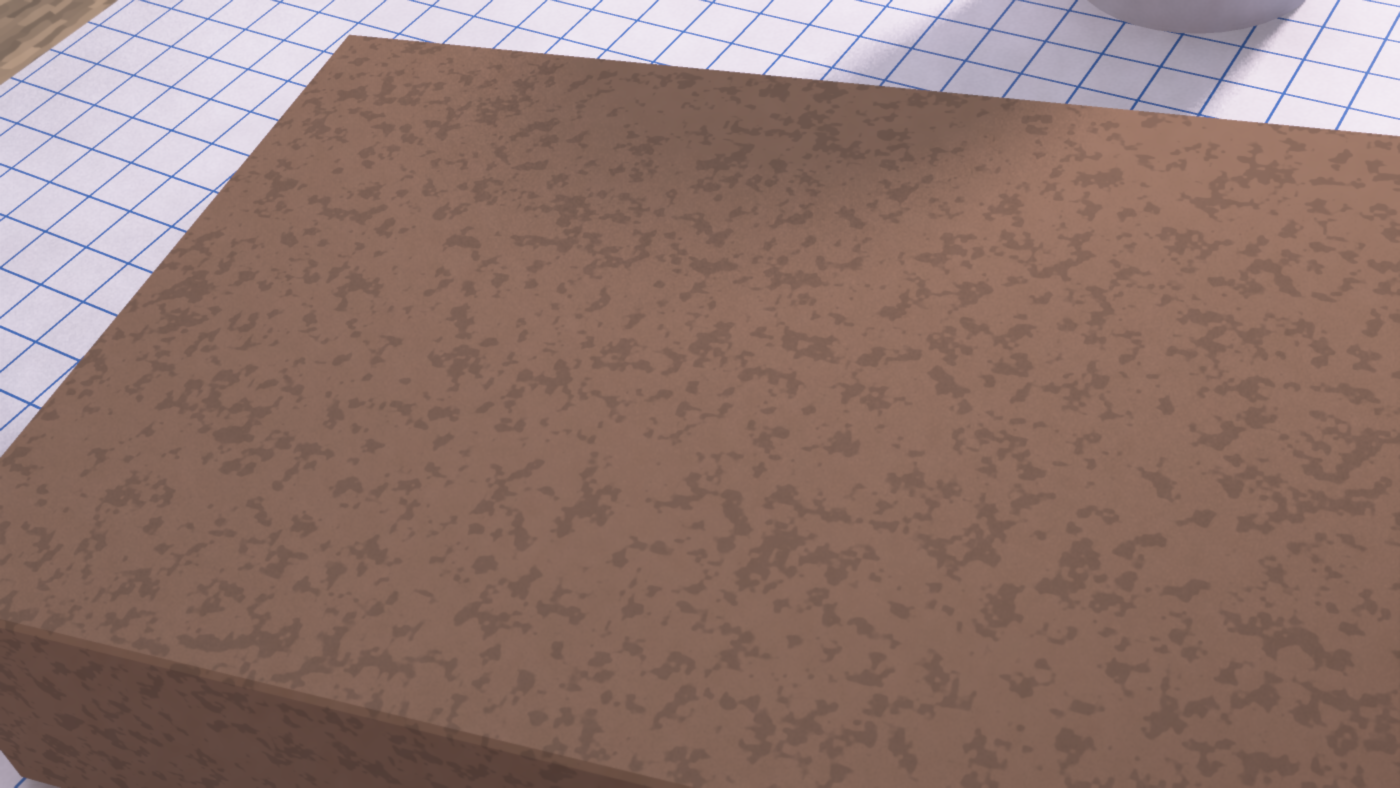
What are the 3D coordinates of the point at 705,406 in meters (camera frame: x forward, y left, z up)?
(0.224, -0.001, -0.002)

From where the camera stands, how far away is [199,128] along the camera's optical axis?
1.211 feet

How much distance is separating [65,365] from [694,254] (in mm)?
142

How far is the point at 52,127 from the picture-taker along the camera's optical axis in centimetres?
37.7

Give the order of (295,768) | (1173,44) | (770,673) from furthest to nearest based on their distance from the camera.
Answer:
(1173,44) > (295,768) > (770,673)

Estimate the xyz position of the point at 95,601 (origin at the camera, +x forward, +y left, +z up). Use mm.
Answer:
(213, 78, -27)

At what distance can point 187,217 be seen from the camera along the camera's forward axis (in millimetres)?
346

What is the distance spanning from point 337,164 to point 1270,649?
167 millimetres

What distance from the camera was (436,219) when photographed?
0.854 ft

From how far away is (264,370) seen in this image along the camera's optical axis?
24.0 centimetres

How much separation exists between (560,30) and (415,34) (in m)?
0.04

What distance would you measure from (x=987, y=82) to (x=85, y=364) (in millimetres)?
192

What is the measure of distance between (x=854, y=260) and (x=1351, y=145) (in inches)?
3.03

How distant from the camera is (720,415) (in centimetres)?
22.2

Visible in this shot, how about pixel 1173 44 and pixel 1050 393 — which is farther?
pixel 1173 44

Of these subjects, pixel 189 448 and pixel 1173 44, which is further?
pixel 1173 44

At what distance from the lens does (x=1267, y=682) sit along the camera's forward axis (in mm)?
183

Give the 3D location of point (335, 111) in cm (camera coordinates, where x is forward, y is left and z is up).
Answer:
(28.5, 6.3, 4.9)

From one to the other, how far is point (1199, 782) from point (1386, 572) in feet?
0.12

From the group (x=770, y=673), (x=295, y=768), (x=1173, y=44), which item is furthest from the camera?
(x=1173, y=44)

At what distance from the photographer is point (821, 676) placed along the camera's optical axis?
0.626ft

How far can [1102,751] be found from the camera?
7.06 inches

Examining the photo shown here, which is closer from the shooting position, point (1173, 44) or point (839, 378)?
point (839, 378)
